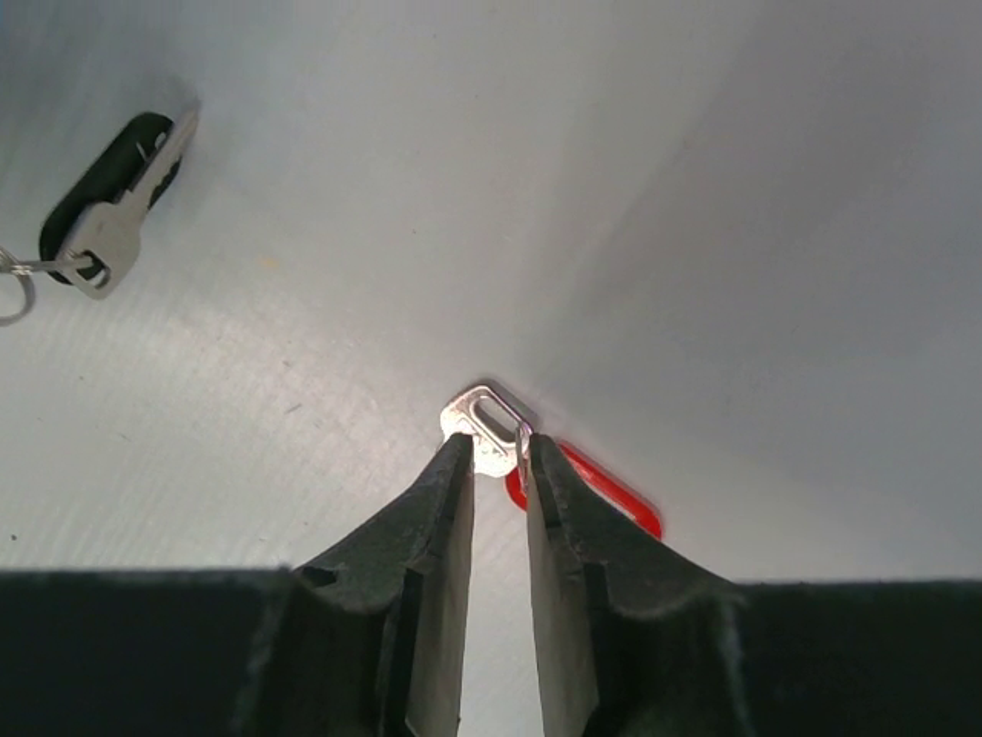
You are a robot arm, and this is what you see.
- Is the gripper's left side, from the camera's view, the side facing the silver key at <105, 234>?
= yes
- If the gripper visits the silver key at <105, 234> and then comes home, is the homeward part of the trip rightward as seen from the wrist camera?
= yes
